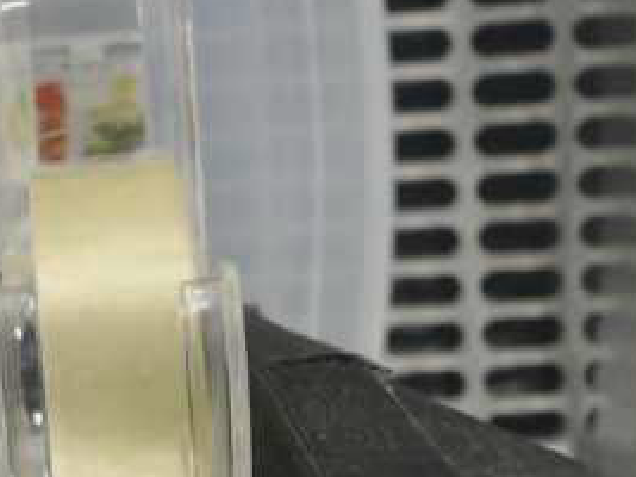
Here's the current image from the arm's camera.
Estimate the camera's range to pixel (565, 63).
The depth is 42.4 centimetres.
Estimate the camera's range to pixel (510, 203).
The depth is 43.2 centimetres.
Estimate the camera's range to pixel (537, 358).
The depth is 43.5 centimetres.
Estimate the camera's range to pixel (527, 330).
The depth is 44.1 centimetres.
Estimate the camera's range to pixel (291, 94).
The depth is 37.2 centimetres.
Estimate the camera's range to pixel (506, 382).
The depth is 44.1 centimetres.
